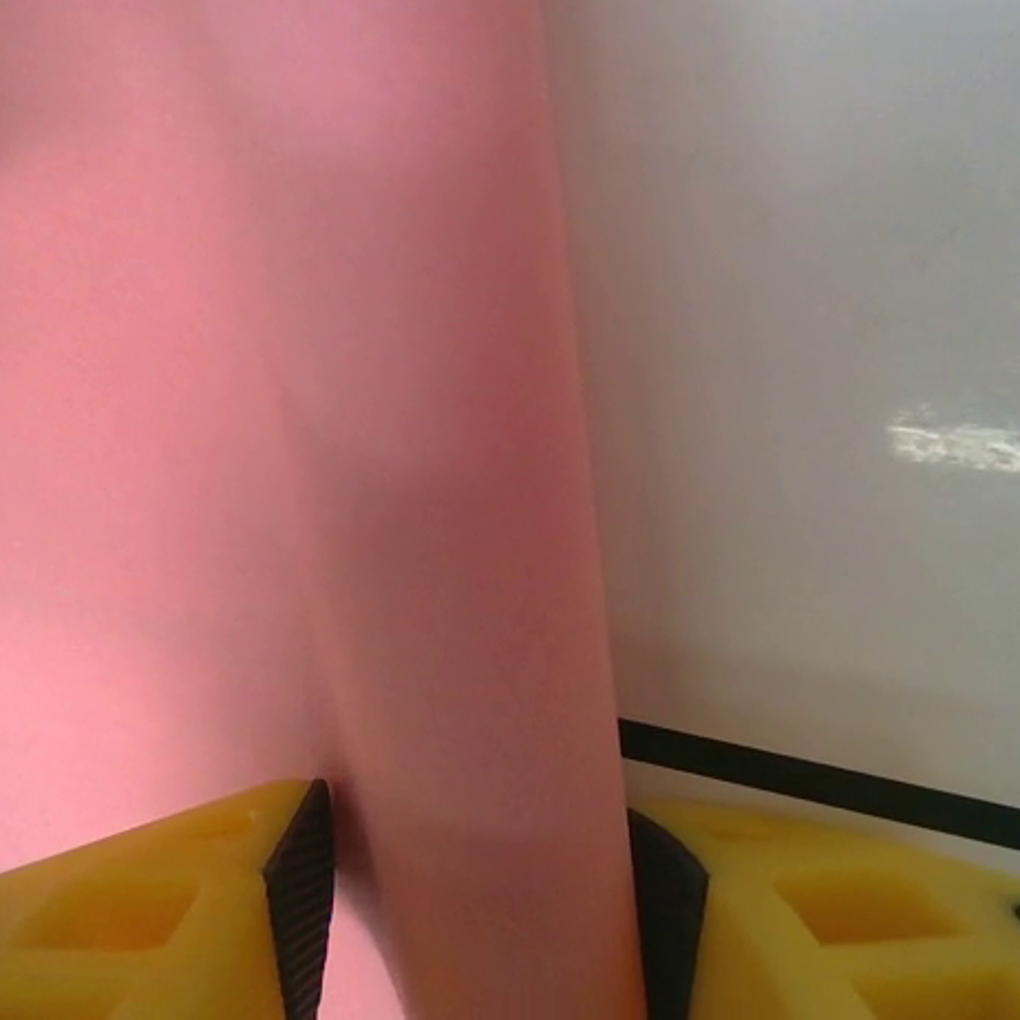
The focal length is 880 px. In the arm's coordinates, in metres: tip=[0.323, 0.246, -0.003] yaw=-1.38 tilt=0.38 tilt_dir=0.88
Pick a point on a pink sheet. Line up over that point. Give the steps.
Pink sheet: pixel (224, 325)
Spot straight below the gripper: (484, 821)
Error right in the picture: about -0.020 m
Error up in the picture: about 0.052 m
Picture right, in the arm's axes = (cos(yaw), sin(yaw)) = (cos(-1.38), sin(-1.38)) = (0.190, -0.982)
Picture up, in the arm's axes = (-sin(yaw), cos(yaw)) = (0.982, 0.190)
Move = error right * picture right + error up * picture up = -0.020 * (0.190, -0.982) + 0.052 * (0.982, 0.190) = (0.047, 0.030) m
Goal = tip + move = (0.323, 0.246) + (0.047, 0.030) = (0.370, 0.276) m
Length of the move = sqrt(0.047^2 + 0.030^2) = 0.056 m
Lined up to begin with (within 0.02 m)? 0.056 >= 0.02, so no
